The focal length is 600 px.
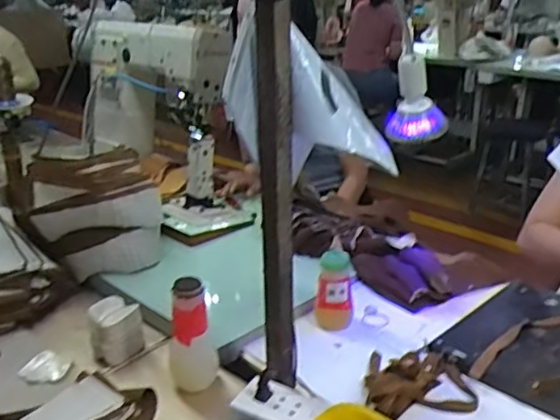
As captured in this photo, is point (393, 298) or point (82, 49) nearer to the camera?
point (393, 298)

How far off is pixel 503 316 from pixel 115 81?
1.039 metres

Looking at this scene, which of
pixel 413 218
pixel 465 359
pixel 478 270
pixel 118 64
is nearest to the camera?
pixel 465 359

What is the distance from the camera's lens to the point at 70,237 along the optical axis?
1141 millimetres

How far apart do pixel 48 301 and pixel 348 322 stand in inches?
21.28

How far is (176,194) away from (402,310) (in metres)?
0.633

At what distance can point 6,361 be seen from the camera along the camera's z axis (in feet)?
3.042

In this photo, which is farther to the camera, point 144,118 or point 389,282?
point 144,118

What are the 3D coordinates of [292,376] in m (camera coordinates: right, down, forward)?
(0.017, 0.233, 0.832)

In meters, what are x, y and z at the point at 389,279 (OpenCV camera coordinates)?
(0.192, 0.122, 1.052)

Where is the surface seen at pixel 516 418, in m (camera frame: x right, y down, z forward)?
(0.315, 0.278, 0.793)

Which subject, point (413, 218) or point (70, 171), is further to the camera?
point (413, 218)

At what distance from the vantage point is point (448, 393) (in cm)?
83.9

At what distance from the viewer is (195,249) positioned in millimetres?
1311

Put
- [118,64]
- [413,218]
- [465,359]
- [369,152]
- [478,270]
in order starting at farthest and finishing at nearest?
[118,64] > [413,218] > [478,270] > [465,359] > [369,152]

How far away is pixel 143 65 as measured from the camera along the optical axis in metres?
1.499

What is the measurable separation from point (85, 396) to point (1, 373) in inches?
8.67

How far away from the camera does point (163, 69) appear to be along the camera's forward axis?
1.359 metres

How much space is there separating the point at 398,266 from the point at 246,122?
0.468m

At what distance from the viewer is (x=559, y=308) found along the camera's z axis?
103.4 centimetres

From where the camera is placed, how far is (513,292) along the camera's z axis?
108.4 centimetres

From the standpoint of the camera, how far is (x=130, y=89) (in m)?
1.518

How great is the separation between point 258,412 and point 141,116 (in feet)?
3.249
